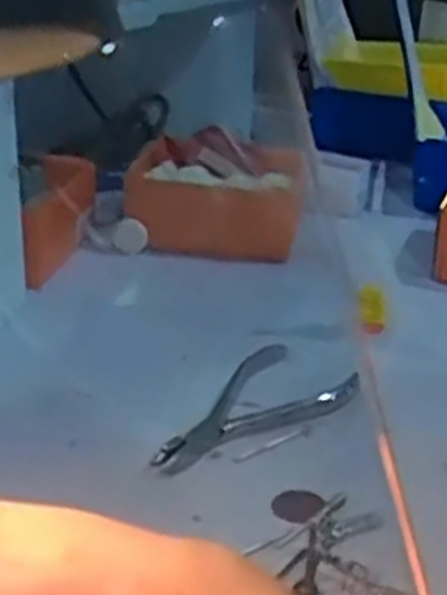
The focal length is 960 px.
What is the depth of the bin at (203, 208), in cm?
69.6
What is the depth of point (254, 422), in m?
0.468
